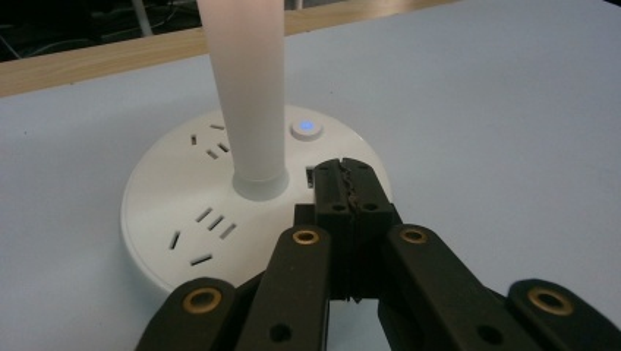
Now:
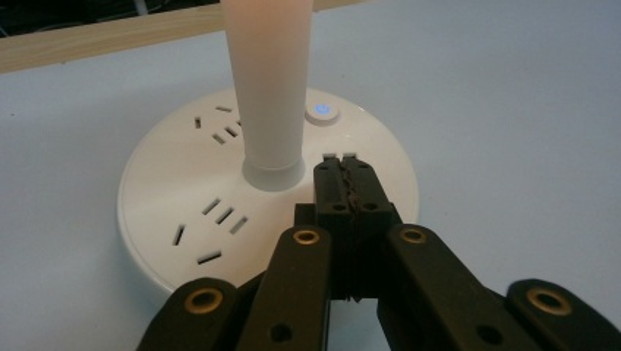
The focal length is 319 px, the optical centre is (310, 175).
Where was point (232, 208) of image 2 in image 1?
[222, 216]
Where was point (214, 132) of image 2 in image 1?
[208, 148]
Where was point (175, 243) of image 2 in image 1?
[171, 247]
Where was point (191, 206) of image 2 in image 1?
[186, 215]
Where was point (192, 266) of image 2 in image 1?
[187, 268]
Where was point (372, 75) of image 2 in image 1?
[359, 91]
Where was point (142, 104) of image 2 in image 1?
[144, 121]
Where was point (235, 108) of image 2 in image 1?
[224, 124]
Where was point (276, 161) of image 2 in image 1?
[261, 174]
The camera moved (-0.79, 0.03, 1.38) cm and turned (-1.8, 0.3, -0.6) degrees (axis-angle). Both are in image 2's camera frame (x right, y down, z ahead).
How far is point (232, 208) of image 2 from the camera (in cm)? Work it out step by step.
Same point in image 1: (222, 216)
Lens distortion: small
Corrected for the turn = (222, 216) rotated by (1.8, -0.3, 0.6) degrees = (220, 205)
Disparity in x = 220 - 232 = -12 px
Pixels from centre = 220 - 310 = -90 px
Depth = (focal length · move right - pixels from centre · move ahead) / disparity = (319 · (-0.79) - (-90) · 1.38) / (-12) = (-252.01 - (-124.2)) / (-12) = -127.81 / (-12) = 10.7 cm
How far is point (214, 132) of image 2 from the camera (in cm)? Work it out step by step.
Same point in image 1: (208, 148)
Lens distortion: small
Corrected for the turn = (208, 148) rotated by (1.8, -0.3, 0.6) degrees = (206, 137)
Disparity in x = 206 - 214 = -8 px, too small to triangulate
Depth ≈ 13.6 cm
